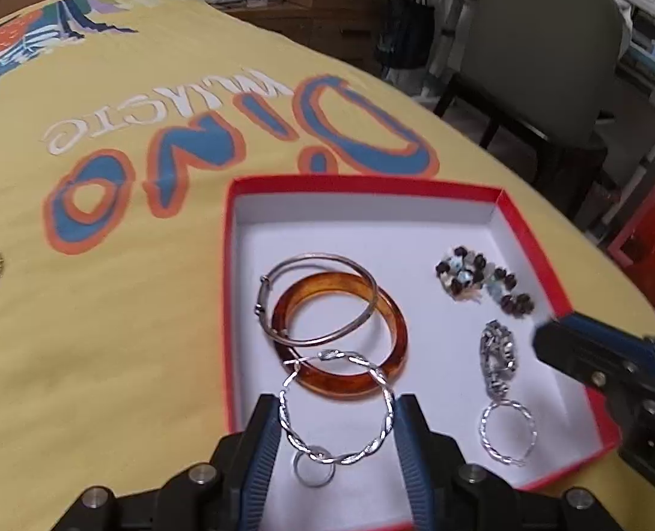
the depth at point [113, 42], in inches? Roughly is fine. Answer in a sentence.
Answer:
Point [113, 42] is at a depth of 22 in.
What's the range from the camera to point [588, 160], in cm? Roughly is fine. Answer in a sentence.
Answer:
The camera is separated from point [588, 160] by 82 cm.
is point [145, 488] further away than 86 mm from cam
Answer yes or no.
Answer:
yes
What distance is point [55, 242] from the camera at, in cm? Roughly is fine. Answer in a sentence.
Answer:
The depth of point [55, 242] is 21 cm.
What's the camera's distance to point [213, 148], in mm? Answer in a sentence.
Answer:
The z-distance from the camera to point [213, 148] is 290 mm.
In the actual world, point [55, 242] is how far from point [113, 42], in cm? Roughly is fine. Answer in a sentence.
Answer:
The distance separating point [55, 242] and point [113, 42] is roughly 62 cm.
